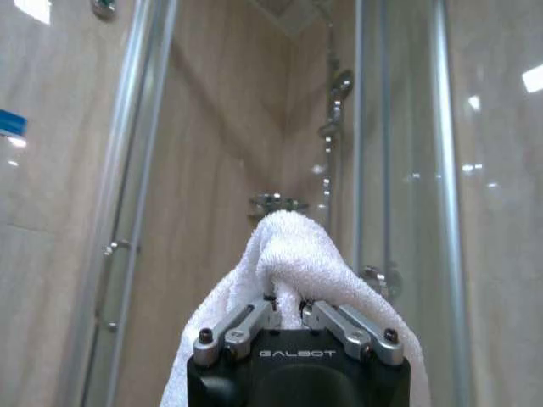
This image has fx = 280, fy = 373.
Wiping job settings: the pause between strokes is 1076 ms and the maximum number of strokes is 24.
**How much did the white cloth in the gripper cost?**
The photo can't show how much the cloth cost.

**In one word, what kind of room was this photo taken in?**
Bathroom

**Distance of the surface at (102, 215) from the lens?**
104.6 cm, roughly.

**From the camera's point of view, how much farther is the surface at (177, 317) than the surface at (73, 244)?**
The surface at (177, 317) sits 16.2 cm further back.

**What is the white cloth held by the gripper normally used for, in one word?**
Drying

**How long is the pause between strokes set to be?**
The pause between strokes is set to 1076 ms.

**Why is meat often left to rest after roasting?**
Resting helps the meat hold on to its juices when it is cut.

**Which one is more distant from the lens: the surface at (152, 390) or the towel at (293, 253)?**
The surface at (152, 390) sits farther back.

